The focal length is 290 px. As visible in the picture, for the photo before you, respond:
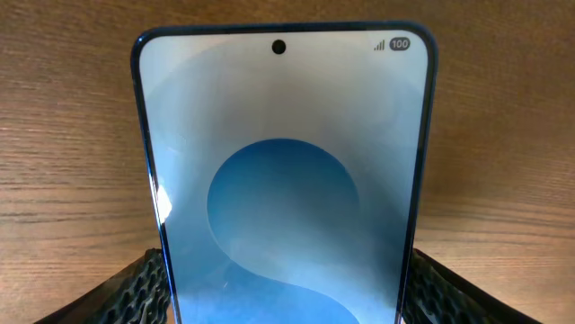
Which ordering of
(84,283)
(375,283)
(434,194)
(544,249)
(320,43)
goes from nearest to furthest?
1. (320,43)
2. (375,283)
3. (84,283)
4. (434,194)
5. (544,249)

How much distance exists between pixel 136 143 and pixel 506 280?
0.302 metres

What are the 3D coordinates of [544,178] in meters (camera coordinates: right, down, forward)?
(0.189, 0.012, 0.212)

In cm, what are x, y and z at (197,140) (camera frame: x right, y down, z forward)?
(-2.3, -0.6, 7.5)

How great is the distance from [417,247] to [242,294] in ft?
0.513

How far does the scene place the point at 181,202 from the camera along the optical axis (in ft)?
0.266

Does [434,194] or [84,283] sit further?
[434,194]

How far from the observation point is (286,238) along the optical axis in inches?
3.31

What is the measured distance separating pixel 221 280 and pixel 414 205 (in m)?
0.061

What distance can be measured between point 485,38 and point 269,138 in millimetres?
154

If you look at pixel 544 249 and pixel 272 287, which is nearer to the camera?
pixel 272 287

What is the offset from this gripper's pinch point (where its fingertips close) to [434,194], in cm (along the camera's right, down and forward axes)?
(9.7, -1.2, 9.6)

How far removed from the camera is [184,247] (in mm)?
86

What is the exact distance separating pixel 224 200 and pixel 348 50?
5.0 centimetres

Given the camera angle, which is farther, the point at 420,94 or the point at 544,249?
the point at 544,249

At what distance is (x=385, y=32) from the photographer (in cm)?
6.5

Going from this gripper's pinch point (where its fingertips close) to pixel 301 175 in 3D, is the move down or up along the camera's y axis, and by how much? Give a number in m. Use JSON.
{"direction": "up", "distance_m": 0.030}

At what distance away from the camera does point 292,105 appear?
0.071m

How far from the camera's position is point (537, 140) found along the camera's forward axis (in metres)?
0.196

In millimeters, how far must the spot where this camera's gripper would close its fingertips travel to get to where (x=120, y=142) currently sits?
95

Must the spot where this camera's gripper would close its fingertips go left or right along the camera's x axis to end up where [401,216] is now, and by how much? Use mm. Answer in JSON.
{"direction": "right", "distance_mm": 32}

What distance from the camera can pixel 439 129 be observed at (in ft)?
0.568

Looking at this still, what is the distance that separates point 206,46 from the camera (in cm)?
6.8

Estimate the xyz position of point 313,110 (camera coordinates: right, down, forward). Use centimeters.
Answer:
(0.6, -1.3, 7.1)

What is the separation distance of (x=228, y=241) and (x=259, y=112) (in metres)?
0.039

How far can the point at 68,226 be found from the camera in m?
0.141

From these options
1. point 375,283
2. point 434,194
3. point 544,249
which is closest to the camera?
point 375,283
